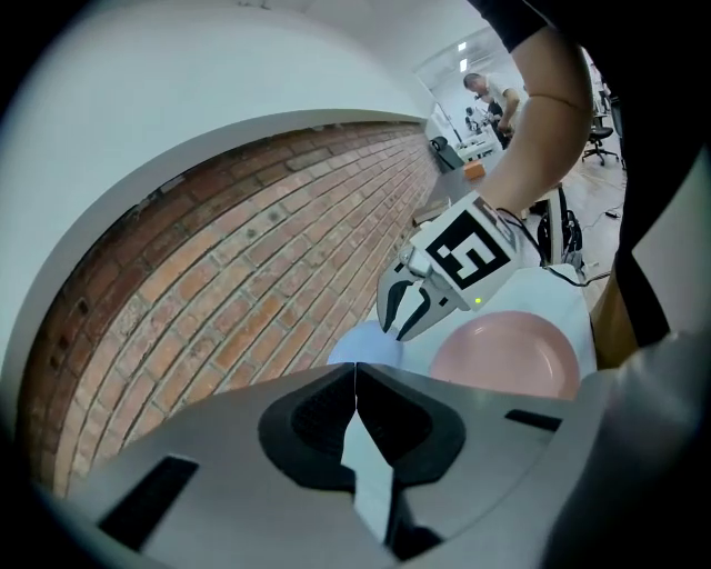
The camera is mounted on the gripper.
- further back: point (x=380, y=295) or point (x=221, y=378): point (x=221, y=378)
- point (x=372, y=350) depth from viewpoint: 48 centimeters
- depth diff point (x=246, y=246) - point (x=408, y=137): -91 centimeters
